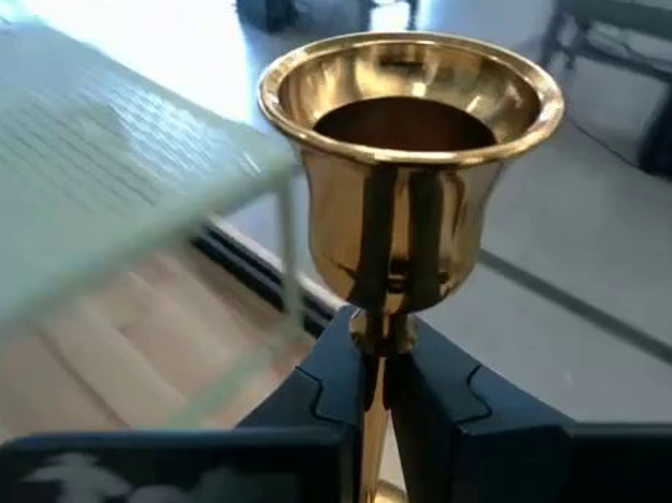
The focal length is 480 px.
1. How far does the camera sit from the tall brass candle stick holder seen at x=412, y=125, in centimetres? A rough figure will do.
Approx. 9 centimetres.
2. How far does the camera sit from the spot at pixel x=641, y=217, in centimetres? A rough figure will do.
Approx. 186 centimetres.
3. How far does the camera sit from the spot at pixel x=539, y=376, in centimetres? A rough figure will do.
Approx. 132 centimetres.
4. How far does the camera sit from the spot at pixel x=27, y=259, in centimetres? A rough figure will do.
Approx. 20 centimetres.
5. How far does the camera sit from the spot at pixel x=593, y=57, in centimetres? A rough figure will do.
Approx. 244 centimetres.
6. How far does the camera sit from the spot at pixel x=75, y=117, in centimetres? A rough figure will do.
Approx. 29 centimetres.
